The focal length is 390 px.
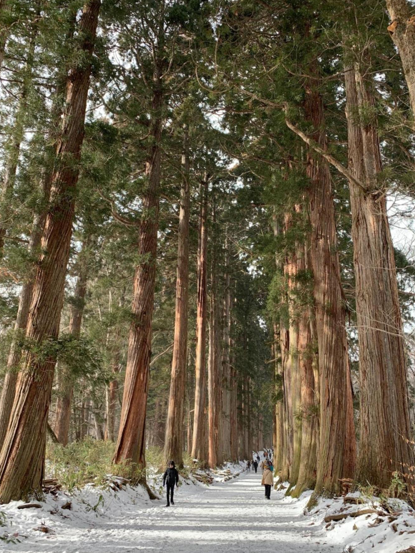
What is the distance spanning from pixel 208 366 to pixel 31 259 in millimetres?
18064

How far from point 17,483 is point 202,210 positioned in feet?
53.7

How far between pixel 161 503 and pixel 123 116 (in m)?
10.9

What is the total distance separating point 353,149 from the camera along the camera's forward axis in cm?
752

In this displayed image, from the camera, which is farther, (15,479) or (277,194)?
(277,194)

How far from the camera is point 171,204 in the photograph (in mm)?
18339

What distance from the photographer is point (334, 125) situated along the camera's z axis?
38.7ft

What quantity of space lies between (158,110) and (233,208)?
7.00 meters

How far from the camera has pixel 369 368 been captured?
21.8ft

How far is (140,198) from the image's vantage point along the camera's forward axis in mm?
13344

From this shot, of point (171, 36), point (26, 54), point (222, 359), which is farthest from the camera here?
point (222, 359)

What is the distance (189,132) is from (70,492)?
12873 millimetres

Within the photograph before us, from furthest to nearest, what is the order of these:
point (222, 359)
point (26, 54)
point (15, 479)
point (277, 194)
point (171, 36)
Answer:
1. point (222, 359)
2. point (171, 36)
3. point (277, 194)
4. point (26, 54)
5. point (15, 479)

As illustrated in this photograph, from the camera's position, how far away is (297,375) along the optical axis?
12843 mm

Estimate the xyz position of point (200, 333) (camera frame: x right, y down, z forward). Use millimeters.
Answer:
(-334, 2839, 19274)

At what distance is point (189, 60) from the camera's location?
11606 mm

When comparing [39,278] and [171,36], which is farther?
[171,36]

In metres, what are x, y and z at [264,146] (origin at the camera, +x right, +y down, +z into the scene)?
(1.88, -4.27, 12.88)

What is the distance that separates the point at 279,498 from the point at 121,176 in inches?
433

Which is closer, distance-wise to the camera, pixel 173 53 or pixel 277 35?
pixel 277 35

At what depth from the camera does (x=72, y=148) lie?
7728mm

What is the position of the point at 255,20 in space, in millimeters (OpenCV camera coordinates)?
(1152, -6143, 9429)

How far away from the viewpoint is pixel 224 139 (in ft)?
41.6
